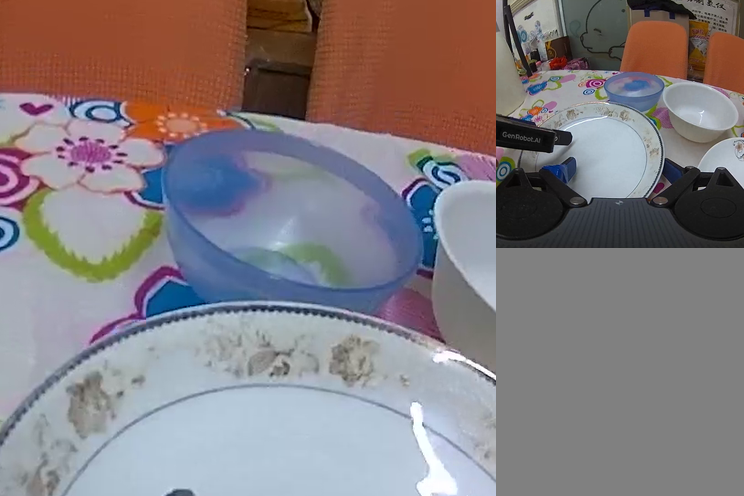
How far into the scene is the translucent blue bowl located at [294, 229], counting from the camera, in inches?
about 11.9 in
Pixel [273, 489] or pixel [362, 93]: which one is farther away from the camera?
pixel [362, 93]
Check whether the distance from the camera to pixel [361, 218] is below 8 in.
nope
depth from camera for pixel [91, 405]
Report lengths in inches.
about 6.2 in
From the camera's point of view, is pixel [319, 414] or pixel [108, 230] farther away?
pixel [108, 230]
Estimate depth: pixel [92, 146]. Report lengths in inches.
about 12.8 in
